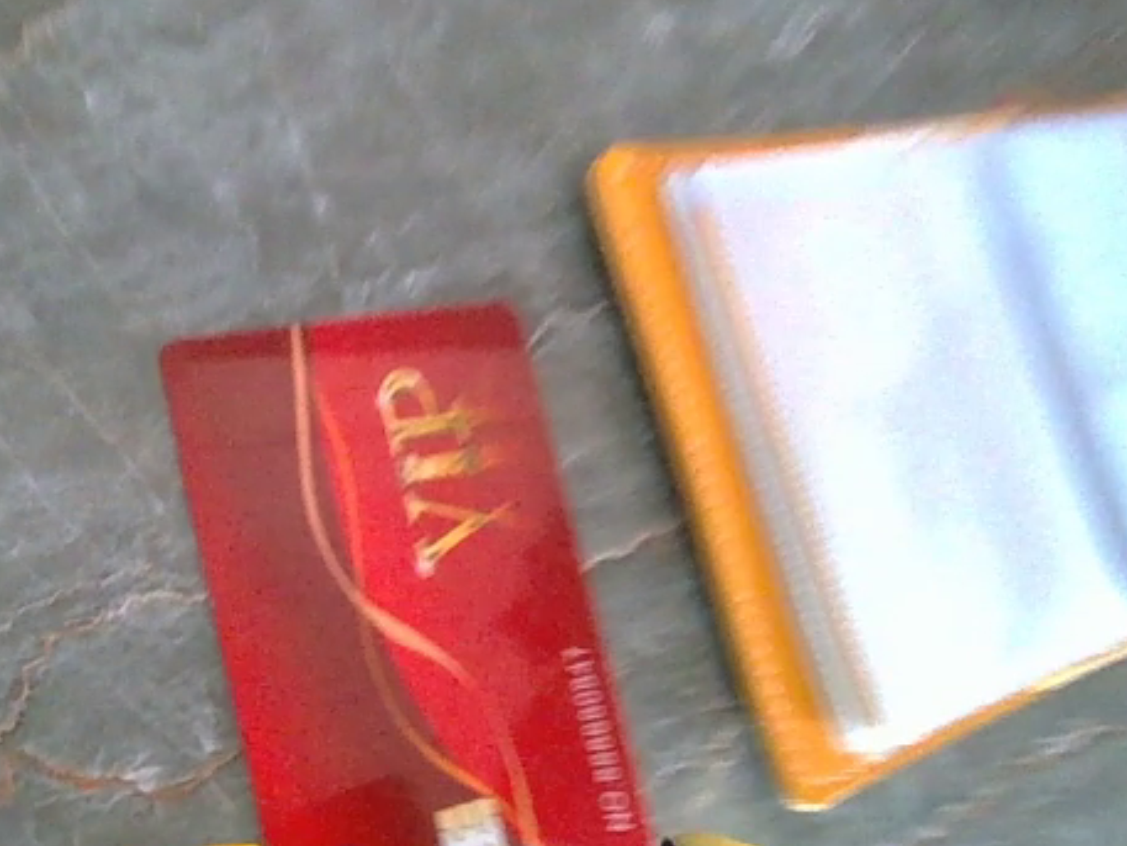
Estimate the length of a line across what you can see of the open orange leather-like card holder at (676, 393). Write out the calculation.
True span ≈ 10.1 cm
Edges: (898, 128), (1075, 680)
Apparent span = √((1075 - 898)² + (680 - 128)²) = 580 px
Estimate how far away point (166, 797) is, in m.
0.120
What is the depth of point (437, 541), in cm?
13.7
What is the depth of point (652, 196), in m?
0.150
